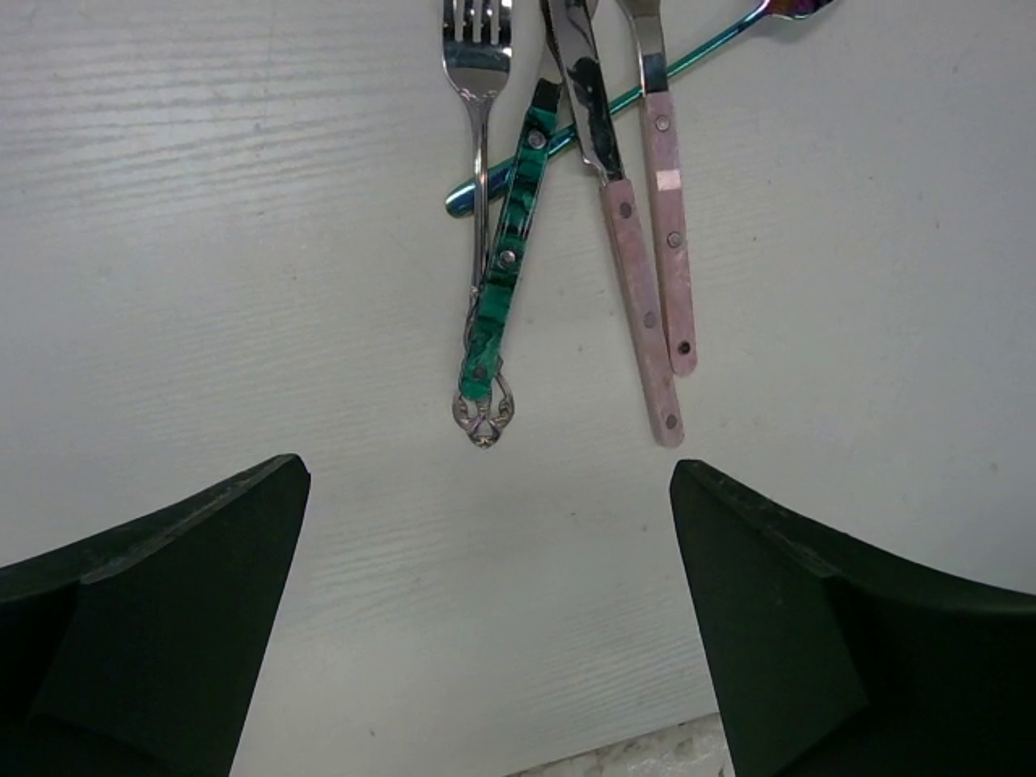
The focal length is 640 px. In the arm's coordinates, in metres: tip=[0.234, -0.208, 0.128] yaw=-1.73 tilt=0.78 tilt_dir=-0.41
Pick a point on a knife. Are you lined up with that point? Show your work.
Knife: at (570, 31)
Spot straight below the gripper: (432, 402)
Offset right in the picture ~ 0.053 m
Offset up in the picture ~ 0.144 m
Picture right, in the arm's axes = (cos(yaw), sin(yaw)) = (cos(-1.73), sin(-1.73)) = (-0.159, -0.987)
Picture up, in the arm's axes = (-sin(yaw), cos(yaw)) = (0.987, -0.159)
Move = offset right * picture right + offset up * picture up = 0.053 * (-0.159, -0.987) + 0.144 * (0.987, -0.159) = (0.134, -0.075) m
Goal = tip + move = (0.234, -0.208) + (0.134, -0.075) = (0.368, -0.283) m
Distance to move = sqrt(0.134**2 + (-0.075)**2) = 0.154 m
Lined up (within 0.02 m)? 0.154 >= 0.02, so no
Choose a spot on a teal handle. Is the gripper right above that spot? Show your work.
Teal handle: at (491, 311)
Spot straight below the gripper: (432, 402)
Offset right in the picture ~ 0.021 m
Offset up in the picture ~ 0.037 m
Picture right, in the arm's axes = (cos(yaw), sin(yaw)) = (cos(-1.73), sin(-1.73)) = (-0.159, -0.987)
Picture up, in the arm's axes = (-sin(yaw), cos(yaw)) = (0.987, -0.159)
Move = offset right * picture right + offset up * picture up = 0.021 * (-0.159, -0.987) + 0.037 * (0.987, -0.159) = (0.033, -0.027) m
Goal = tip + move = (0.234, -0.208) + (0.033, -0.027) = (0.267, -0.235) m
Distance to move = sqrt(0.033**2 + (-0.027)**2) = 0.043 m
Lined up (within 0.02 m)? 0.043 >= 0.02, so no
